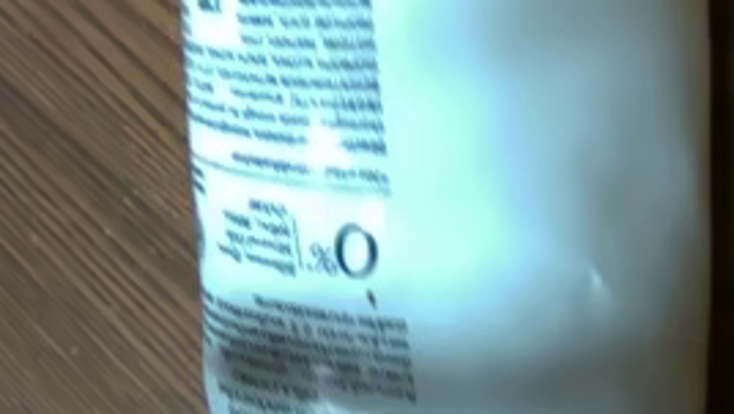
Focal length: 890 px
What's the spatial distance between pixel (x=171, y=281) and pixel (x=606, y=283)? [cm] Round it.
Answer: About 11 centimeters
What's the spatial distance between pixel (x=91, y=42) and pixel (x=15, y=311)? [cm] Round it.
Answer: About 8 centimeters
What's the spatial distance between pixel (x=15, y=143) and pixel (x=69, y=341)? [cm] Round it.
Answer: About 5 centimeters
Is the camera closer to pixel (x=15, y=311) than to pixel (x=171, y=281)?
Answer: No
Pixel (x=91, y=42): more than 28 centimeters from the lens or not?
Answer: No
